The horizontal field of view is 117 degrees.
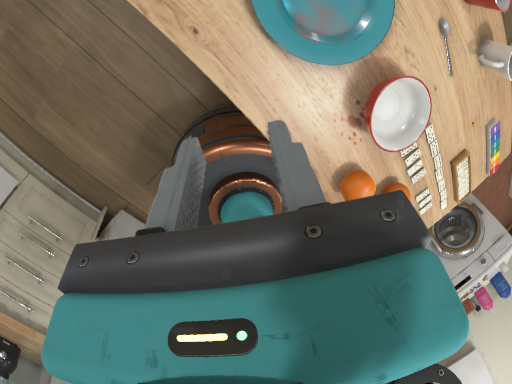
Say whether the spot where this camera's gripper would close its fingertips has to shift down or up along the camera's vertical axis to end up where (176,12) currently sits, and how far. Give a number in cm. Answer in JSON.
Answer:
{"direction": "up", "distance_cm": 22.6}

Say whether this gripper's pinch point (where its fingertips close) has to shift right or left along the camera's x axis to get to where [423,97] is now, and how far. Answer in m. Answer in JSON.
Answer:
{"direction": "right", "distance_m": 0.324}

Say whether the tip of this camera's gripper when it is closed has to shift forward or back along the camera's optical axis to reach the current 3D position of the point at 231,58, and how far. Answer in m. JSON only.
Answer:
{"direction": "forward", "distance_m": 0.190}

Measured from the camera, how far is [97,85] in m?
0.929

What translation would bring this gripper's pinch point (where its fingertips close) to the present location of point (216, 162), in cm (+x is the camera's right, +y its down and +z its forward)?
(-11.4, -6.5, 64.6)

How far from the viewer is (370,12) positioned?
30.3cm

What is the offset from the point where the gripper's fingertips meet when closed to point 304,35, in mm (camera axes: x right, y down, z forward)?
(85, -203, 170)

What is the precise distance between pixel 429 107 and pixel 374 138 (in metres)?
0.138

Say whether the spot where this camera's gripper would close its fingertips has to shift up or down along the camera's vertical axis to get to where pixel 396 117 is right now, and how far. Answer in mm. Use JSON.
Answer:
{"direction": "up", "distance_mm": 119}

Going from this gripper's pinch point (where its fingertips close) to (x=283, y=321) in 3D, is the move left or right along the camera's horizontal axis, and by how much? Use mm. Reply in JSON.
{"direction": "right", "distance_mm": 18}

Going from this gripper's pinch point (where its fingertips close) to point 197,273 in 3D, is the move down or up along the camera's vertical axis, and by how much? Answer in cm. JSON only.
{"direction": "down", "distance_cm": 4.9}

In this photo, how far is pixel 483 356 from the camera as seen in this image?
41.57 inches

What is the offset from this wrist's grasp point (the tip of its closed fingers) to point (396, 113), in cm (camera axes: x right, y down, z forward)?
(29.2, -12.6, 27.9)

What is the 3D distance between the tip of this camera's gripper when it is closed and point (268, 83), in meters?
0.267

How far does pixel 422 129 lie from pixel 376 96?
143 mm

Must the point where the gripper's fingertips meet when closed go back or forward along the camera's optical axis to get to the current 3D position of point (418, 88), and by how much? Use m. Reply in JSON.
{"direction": "forward", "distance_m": 0.215}

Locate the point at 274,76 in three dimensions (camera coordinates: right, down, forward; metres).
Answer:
(0.029, -0.182, 0.367)

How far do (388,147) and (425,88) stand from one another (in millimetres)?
134

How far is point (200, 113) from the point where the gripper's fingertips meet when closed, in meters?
1.058

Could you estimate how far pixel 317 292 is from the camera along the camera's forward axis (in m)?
0.048
